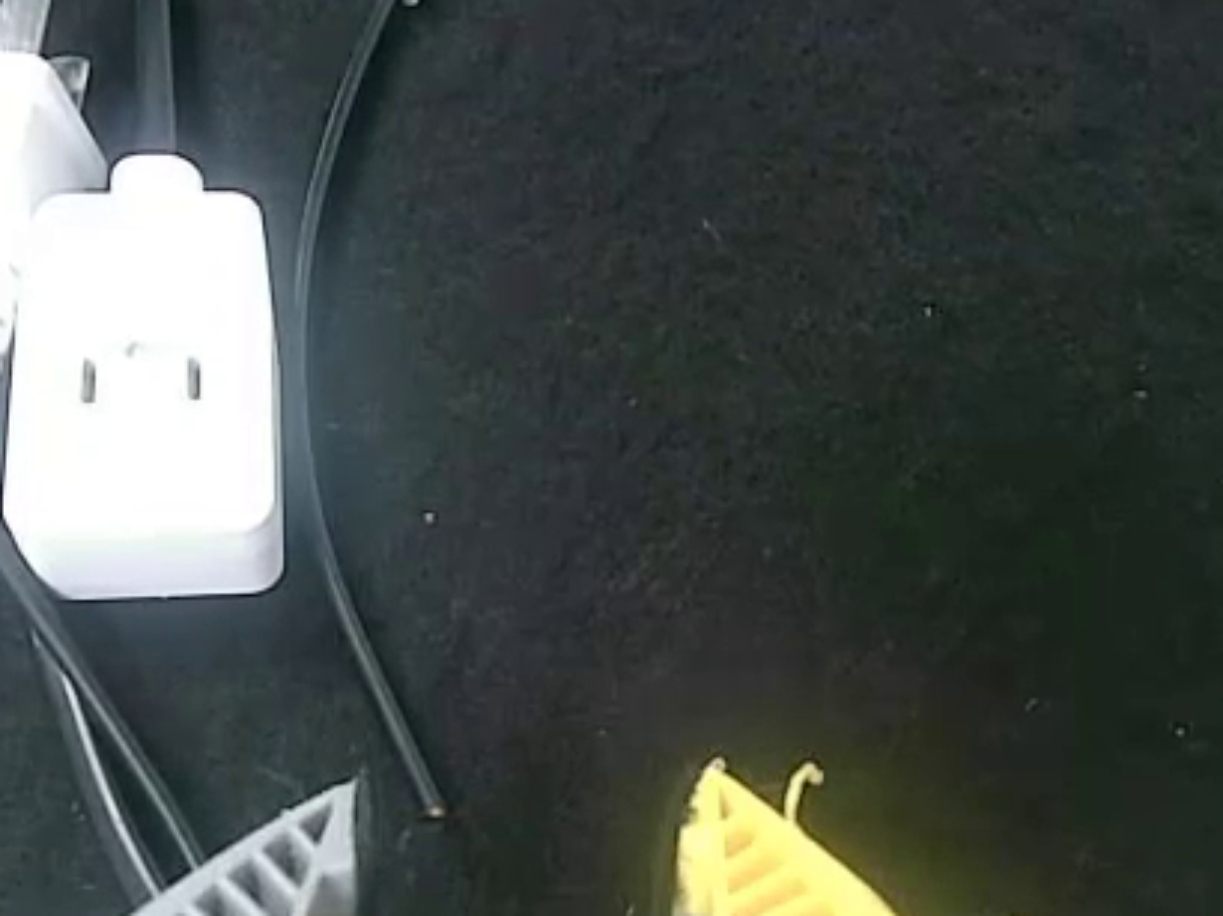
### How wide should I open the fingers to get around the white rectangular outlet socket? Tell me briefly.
For the white rectangular outlet socket, the width is 31 millimetres.

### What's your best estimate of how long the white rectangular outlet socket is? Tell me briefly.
End to end, the white rectangular outlet socket spans about 58 millimetres.

